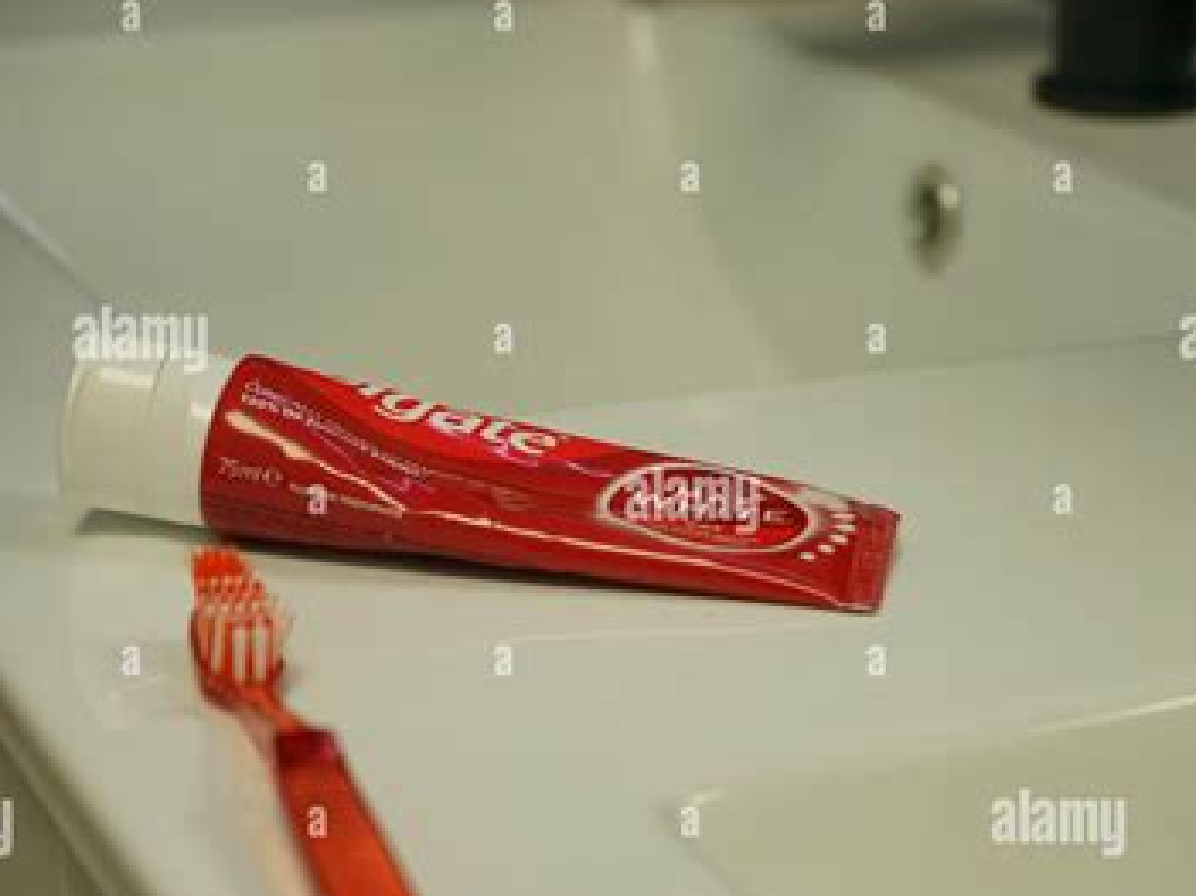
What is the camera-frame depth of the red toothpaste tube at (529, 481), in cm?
69.3
